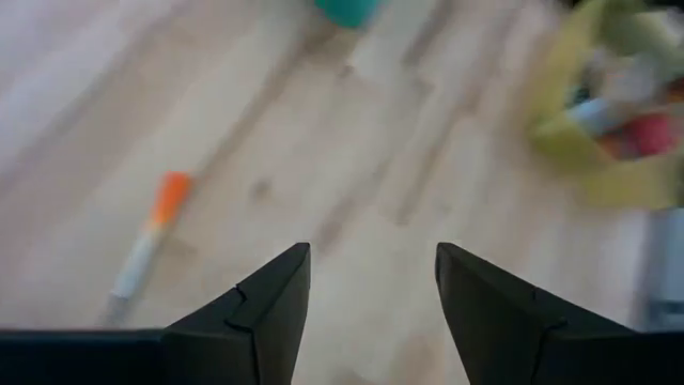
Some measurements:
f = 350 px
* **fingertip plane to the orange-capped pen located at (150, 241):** 126 mm.
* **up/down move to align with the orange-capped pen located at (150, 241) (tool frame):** Down 60 mm.
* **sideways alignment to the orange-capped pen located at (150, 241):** Left 152 mm.
